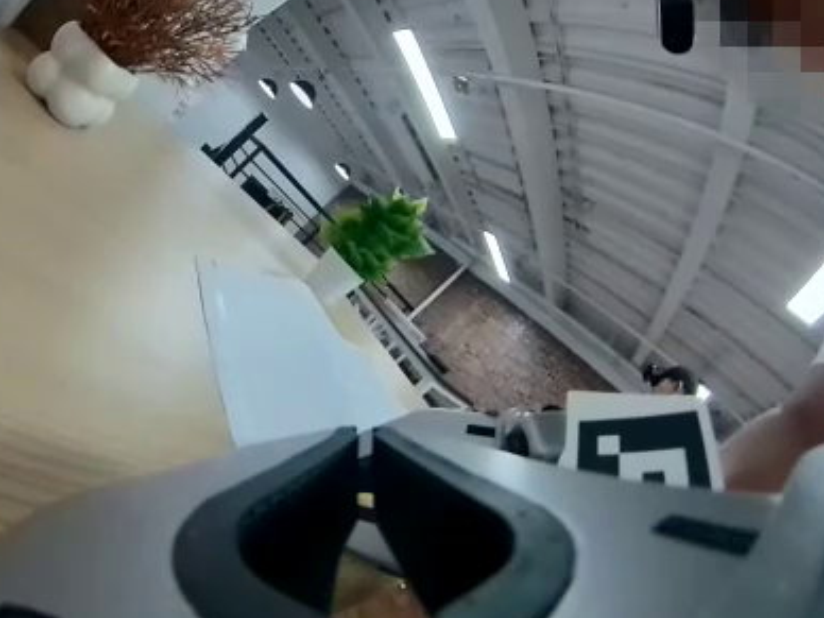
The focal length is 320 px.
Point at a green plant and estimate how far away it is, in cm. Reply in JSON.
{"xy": [379, 232], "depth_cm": 64.1}
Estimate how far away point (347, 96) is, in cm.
480.9
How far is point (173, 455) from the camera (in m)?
0.126
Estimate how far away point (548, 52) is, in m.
1.985
